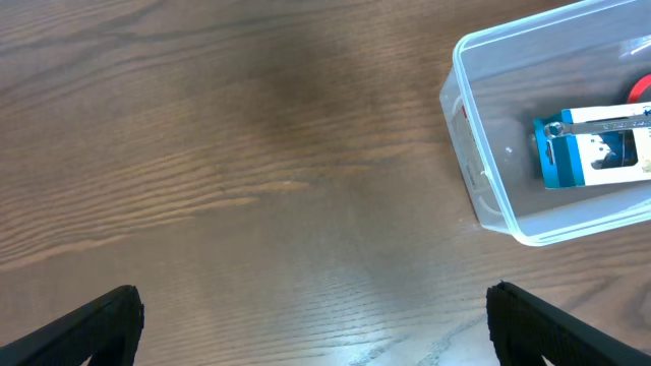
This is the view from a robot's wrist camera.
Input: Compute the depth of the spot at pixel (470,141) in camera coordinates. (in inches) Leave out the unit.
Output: 11.8
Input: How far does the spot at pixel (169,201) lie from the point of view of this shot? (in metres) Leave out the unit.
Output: 0.385
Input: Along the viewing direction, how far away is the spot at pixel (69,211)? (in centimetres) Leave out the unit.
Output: 39.3
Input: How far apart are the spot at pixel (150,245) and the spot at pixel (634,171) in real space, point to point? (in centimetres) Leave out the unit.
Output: 51.3
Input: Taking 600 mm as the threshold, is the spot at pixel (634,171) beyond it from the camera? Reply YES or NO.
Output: NO.
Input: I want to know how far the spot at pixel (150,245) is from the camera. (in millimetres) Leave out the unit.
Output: 381
